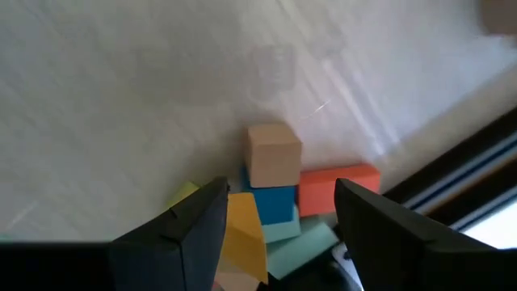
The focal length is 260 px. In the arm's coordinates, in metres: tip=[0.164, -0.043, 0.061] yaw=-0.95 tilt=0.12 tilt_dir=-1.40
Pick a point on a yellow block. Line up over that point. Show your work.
Yellow block: pixel (243, 251)
Spot straight below the gripper: (265, 139)
Error right in the image ≈ -0.016 m
Error up in the image ≈ -0.054 m
Image right, in the arm's axes = (cos(yaw), sin(yaw)) = (cos(-0.95), sin(-0.95)) = (0.582, -0.813)
Image up, in the arm's axes = (-sin(yaw), cos(yaw)) = (0.813, 0.582)
Move = error right × image right + error up × image up = -0.016 × (0.582, -0.813) + (-0.054) × (0.813, 0.582) = (-0.053, -0.018) m
Goal = tip + move = (0.164, -0.043) + (-0.053, -0.018) = (0.111, -0.061) m
Length of the move = √((-0.053)² + (-0.018)²) = 0.056 m
Lined up before moving (within 0.02 m)? 0.056 ≥ 0.02, so no
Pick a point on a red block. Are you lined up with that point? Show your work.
Red block: pixel (317, 186)
Spot straight below the gripper: (265, 139)
Error right in the image ≈ 0.041 m
Error up in the image ≈ -0.044 m
Image right, in the arm's axes = (cos(yaw), sin(yaw)) = (cos(-0.95), sin(-0.95)) = (0.582, -0.813)
Image up, in the arm's axes = (-sin(yaw), cos(yaw)) = (0.813, 0.582)
Move = error right × image right + error up × image up = 0.041 × (0.582, -0.813) + (-0.044) × (0.813, 0.582) = (-0.012, -0.059) m
Goal = tip + move = (0.164, -0.043) + (-0.012, -0.059) = (0.152, -0.102) m
Length of the move = √((-0.012)² + (-0.059)²) = 0.060 m
Lined up (within 0.02 m)? 0.060 ≥ 0.02, so no
